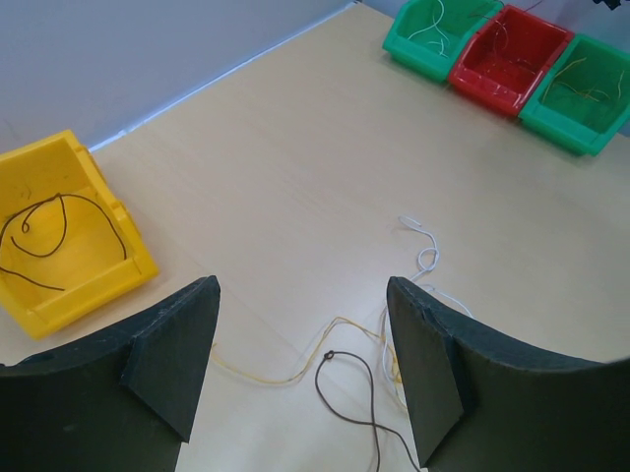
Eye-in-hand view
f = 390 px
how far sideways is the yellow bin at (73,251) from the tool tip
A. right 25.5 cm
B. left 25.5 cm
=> B
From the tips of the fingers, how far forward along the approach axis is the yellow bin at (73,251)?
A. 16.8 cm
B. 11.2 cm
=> A
